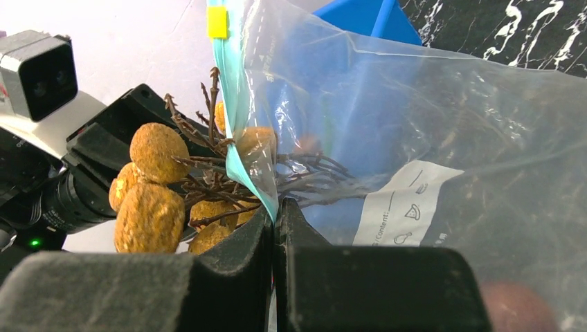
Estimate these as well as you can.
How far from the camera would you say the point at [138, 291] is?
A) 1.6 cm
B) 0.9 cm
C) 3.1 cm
C)
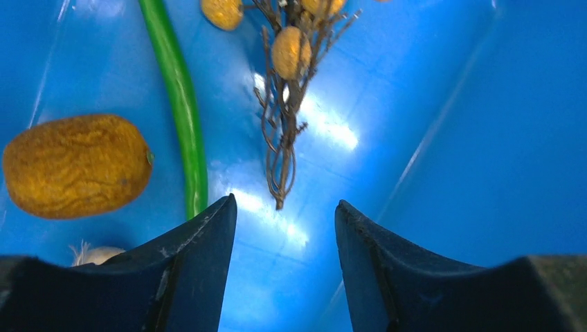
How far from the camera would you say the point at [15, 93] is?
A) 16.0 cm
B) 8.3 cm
A)
